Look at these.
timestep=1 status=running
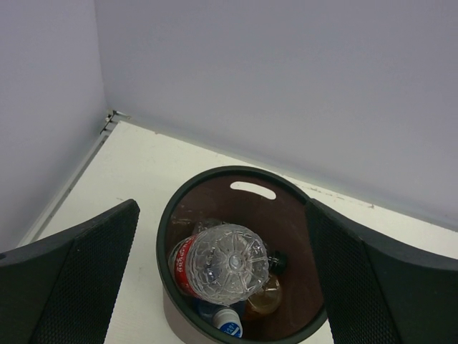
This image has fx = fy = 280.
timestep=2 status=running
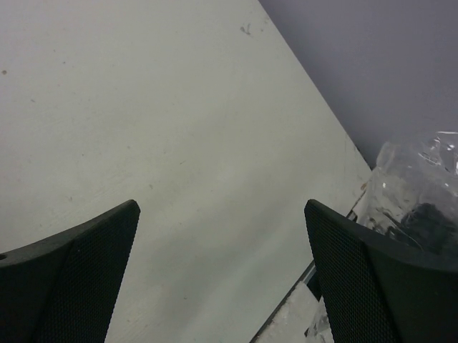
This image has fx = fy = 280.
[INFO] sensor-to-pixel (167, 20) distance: 49.7 cm
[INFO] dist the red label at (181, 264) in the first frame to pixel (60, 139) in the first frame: 42.8 cm
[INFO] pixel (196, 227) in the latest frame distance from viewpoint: 41.3 cm
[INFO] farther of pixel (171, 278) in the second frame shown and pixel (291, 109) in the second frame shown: Pixel (291, 109) in the second frame shown
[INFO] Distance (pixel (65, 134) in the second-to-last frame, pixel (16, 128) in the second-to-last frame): 12.9 cm
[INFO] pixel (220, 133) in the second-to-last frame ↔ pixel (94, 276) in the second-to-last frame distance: 58.5 cm
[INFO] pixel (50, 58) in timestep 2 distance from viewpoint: 38.1 cm
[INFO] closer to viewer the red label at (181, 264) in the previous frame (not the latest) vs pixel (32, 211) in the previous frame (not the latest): The red label at (181, 264) in the previous frame (not the latest)
